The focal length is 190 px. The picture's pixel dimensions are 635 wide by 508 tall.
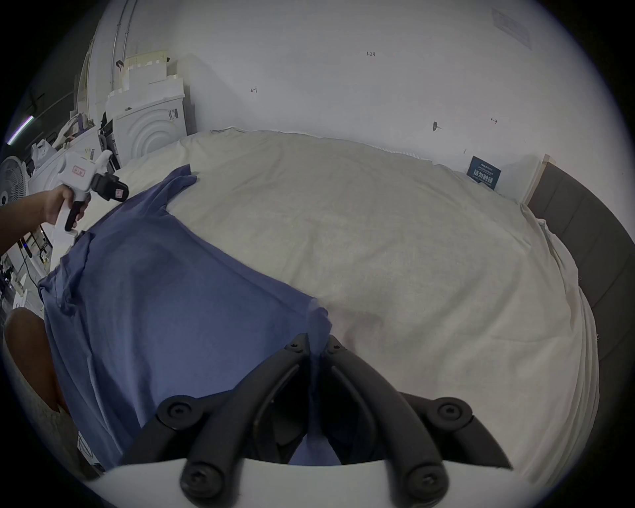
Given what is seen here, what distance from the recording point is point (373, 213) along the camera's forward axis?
0.29m

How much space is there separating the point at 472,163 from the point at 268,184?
0.91 metres

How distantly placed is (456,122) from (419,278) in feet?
2.80

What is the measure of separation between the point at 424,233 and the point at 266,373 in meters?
0.28

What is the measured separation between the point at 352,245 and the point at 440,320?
0.14 m

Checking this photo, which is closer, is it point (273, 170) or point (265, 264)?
point (265, 264)

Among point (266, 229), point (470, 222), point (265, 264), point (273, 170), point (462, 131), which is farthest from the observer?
point (462, 131)

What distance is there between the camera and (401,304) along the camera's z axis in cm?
17.8

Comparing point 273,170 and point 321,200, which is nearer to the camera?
point 321,200

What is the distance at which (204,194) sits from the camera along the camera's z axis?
31.1cm

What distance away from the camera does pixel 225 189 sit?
0.32 metres

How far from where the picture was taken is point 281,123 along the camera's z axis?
85.4 centimetres

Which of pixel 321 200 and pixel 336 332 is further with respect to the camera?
pixel 321 200

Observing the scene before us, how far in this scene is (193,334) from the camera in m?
0.14

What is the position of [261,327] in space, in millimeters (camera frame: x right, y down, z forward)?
(-49, 65, 153)

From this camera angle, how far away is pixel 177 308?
0.502 ft

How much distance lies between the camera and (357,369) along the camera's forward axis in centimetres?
6.5

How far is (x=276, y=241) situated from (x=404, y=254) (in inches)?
6.46

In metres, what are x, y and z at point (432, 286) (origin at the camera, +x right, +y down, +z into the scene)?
(0.135, 0.038, 0.194)

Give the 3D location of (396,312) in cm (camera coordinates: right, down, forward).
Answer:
(7.8, 5.8, 17.2)

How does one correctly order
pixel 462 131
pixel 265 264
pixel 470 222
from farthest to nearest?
1. pixel 462 131
2. pixel 470 222
3. pixel 265 264

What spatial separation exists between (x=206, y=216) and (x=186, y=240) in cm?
6.0

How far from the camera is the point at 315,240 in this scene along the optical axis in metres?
0.23
